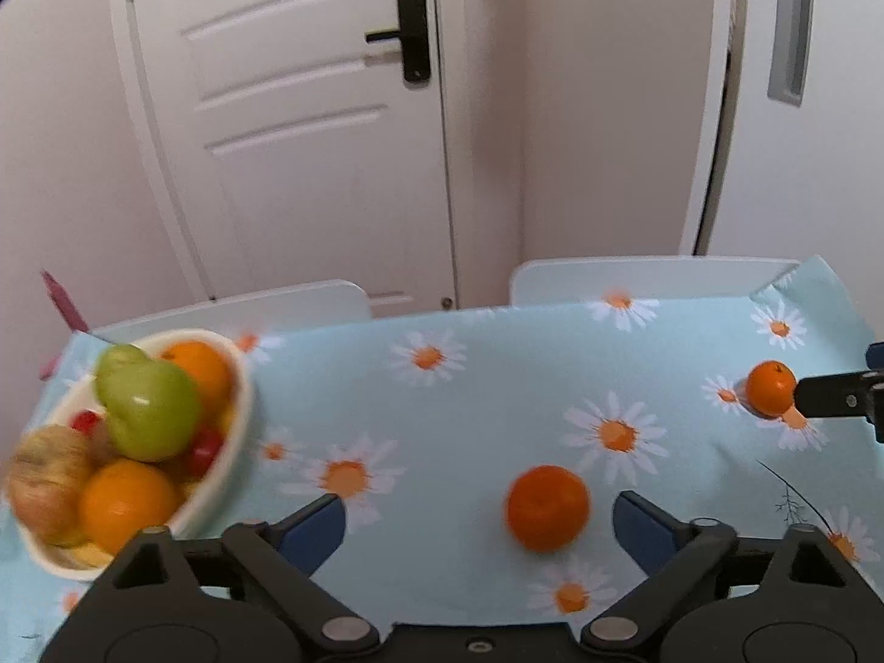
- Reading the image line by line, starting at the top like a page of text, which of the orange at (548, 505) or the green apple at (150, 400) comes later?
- The orange
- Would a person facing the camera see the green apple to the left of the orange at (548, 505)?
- No
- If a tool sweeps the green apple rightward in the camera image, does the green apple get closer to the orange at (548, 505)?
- Yes
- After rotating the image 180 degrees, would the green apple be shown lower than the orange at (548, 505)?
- Yes
